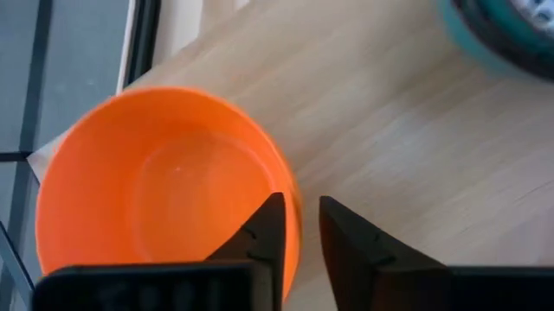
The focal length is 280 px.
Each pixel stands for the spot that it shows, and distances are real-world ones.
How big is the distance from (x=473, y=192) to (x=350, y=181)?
0.07m

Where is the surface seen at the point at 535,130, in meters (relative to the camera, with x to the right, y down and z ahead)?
(0.147, -0.016, 0.160)

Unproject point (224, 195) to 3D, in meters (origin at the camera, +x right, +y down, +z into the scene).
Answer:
(-0.032, 0.022, 0.165)

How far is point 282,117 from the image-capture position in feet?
0.59

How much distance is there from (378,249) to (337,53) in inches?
5.56

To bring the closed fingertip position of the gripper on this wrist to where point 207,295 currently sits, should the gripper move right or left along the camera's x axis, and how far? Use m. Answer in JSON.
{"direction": "left", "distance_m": 0.020}

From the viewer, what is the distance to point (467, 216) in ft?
0.54

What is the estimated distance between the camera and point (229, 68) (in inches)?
7.27

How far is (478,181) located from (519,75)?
6.6 centimetres

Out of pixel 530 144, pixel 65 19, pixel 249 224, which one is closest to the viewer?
pixel 249 224

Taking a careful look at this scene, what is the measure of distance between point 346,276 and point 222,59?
15.7 cm

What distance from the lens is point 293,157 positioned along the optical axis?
0.589 ft

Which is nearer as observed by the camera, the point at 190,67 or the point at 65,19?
the point at 190,67

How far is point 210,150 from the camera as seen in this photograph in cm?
16.4

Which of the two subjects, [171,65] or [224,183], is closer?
[224,183]

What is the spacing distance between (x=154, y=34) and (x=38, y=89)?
117.0 centimetres

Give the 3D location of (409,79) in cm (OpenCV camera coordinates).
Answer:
(7.9, -4.8, 17.0)

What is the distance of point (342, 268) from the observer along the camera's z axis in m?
0.08

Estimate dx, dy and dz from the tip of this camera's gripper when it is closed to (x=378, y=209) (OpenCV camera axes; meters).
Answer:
(0.051, 0.013, 0.064)

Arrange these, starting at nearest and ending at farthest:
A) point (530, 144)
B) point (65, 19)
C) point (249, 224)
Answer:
point (249, 224), point (530, 144), point (65, 19)

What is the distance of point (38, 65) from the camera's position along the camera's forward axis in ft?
3.72

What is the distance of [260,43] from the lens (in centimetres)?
18.2

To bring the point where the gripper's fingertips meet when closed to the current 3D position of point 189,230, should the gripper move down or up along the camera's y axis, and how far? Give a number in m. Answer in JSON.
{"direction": "down", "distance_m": 0.024}

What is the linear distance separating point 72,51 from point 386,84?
1352 mm

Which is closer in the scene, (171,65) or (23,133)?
(171,65)

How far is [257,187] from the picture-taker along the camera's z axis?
0.16m

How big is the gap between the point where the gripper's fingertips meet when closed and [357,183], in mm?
77
